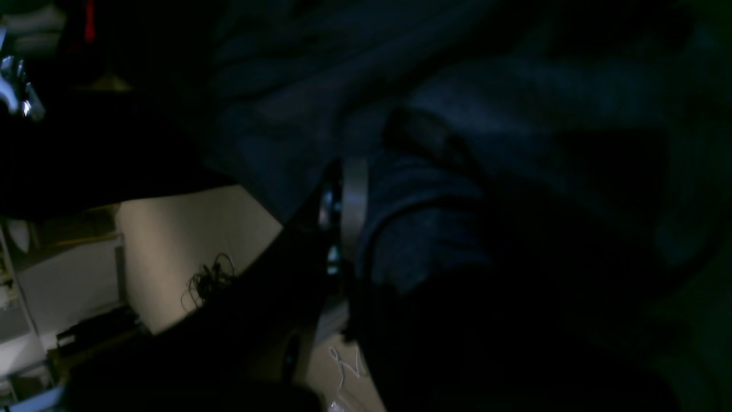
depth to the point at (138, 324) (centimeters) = 347
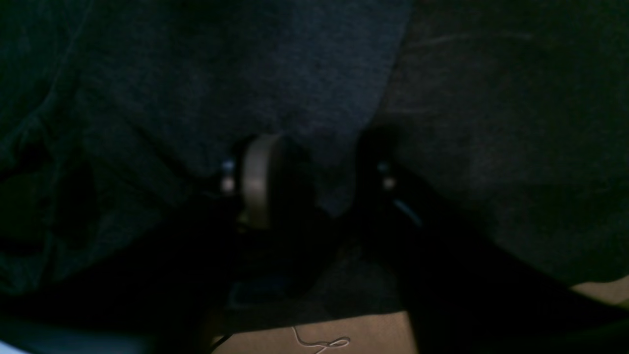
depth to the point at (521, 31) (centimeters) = 10
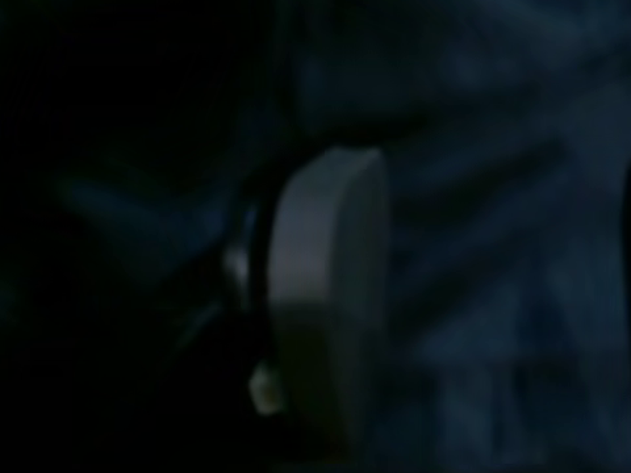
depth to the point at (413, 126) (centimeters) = 18
